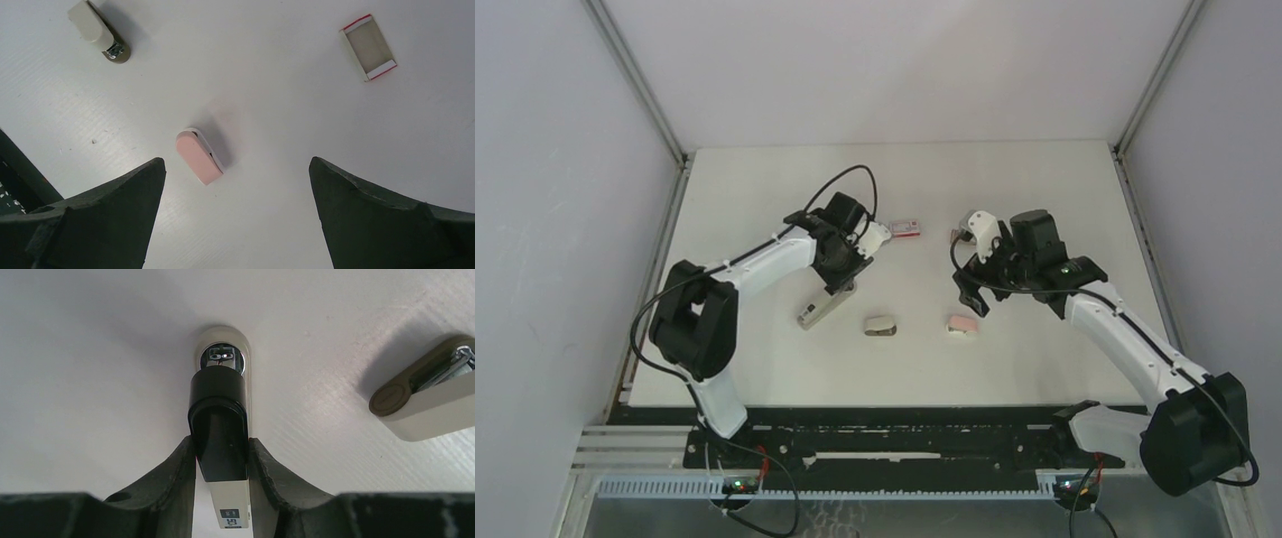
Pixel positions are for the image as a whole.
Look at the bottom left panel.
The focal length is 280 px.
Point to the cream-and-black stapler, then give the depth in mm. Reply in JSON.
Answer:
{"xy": [221, 413], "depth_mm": 121}

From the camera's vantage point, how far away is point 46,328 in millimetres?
183

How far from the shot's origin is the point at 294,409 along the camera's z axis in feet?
0.647

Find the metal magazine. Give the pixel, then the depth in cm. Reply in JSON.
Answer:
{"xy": [224, 356], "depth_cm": 16.7}

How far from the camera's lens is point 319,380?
0.604 ft

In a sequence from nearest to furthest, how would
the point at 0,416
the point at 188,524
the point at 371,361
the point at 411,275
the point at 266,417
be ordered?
the point at 188,524, the point at 411,275, the point at 371,361, the point at 266,417, the point at 0,416

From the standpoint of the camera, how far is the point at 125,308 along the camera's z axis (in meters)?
0.171

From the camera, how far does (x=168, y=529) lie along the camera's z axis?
0.196 ft

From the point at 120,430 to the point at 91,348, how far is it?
0.070 meters

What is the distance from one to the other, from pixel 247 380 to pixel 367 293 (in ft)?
0.272

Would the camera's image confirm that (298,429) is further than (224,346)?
Yes

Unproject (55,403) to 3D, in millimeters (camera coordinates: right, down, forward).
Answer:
(-146, 0, 215)

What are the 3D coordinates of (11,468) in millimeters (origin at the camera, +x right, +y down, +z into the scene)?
(-223, 64, 261)

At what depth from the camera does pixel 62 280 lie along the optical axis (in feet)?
0.545

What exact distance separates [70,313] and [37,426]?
0.115m

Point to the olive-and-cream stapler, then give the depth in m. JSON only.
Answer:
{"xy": [431, 386], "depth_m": 0.158}

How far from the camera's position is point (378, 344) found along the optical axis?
0.553 feet

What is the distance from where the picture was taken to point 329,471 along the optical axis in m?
0.224

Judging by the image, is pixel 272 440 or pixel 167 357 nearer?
pixel 167 357

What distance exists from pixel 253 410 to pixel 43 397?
16.6 cm
